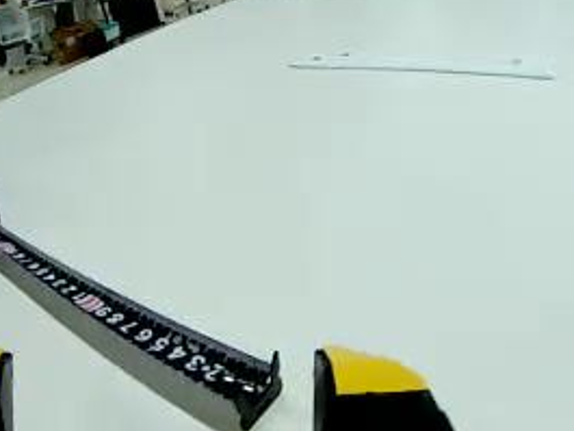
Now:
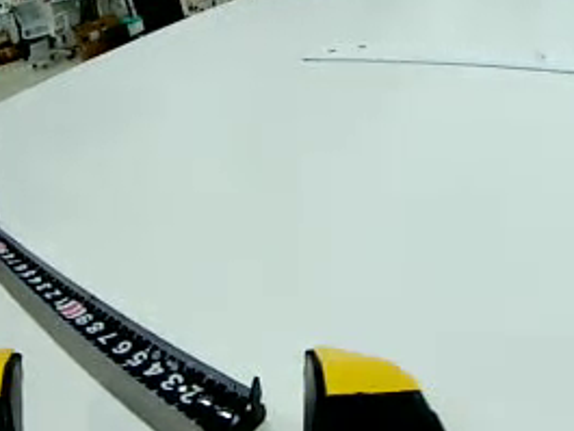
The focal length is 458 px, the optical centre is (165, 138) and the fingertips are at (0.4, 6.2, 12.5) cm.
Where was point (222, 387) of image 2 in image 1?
[243, 364]
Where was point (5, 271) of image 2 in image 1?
[17, 270]
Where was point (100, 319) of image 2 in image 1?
[119, 310]
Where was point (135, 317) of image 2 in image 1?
[153, 307]
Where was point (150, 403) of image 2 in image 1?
[176, 383]
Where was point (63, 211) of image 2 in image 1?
[65, 211]
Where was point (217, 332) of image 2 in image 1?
[230, 319]
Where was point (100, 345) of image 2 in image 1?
[123, 334]
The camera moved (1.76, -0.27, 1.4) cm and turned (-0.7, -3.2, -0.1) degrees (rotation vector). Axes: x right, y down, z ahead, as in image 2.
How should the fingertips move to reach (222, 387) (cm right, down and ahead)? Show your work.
Match in image 1: (243, 364)
Lens distortion: significant, but it mostly cancels in the depth
With the camera's turn undone = (243, 364) rotated by (0.7, 3.2, 0.1) degrees = (269, 360)
Shift in x = 269 - 222 = 47 px
Pixels from centre = 269 - 165 = 104 px
Depth = (focal length * move right - pixels from centre * move ahead) / shift = (458 * 1.76 - 104 * 1.4) / 47 = (806.08 - 145.6) / 47 = 660.48 / 47 = 14.1 cm
Right of the camera: about 2.0 cm
Down from the camera: about 8.7 cm
From the fingertips = (right, down, depth) - fingertips = (2.0, 8.7, 14.1) - (0.4, 6.2, 12.5) = (1.6, 2.5, 1.6) cm
Would the fingertips close on that exact spot? no
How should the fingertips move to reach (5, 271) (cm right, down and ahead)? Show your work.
Match in image 1: (17, 270)
Lens distortion: significant, but it mostly cancels in the depth
With the camera's turn undone = (17, 270) rotated by (0.7, 3.2, 0.1) degrees = (45, 262)
Shift in x = 45 - 5 = 40 px
Pixels from centre = 45 - 165 = -120 px
Depth = (focal length * move right - pixels from centre * move ahead) / shift = (458 * 1.76 - (-120) * 1.4) / 40 = (806.08 - (-168)) / 40 = 974.08 / 40 = 24.4 cm
Right of the camera: about -9.2 cm
Down from the camera: about 7.7 cm
From the fingertips = (right, down, depth) - fingertips = (-9.2, 7.7, 24.4) - (0.4, 6.2, 12.5) = (-9.6, 1.5, 11.9) cm
Would the fingertips close on that exact spot? no
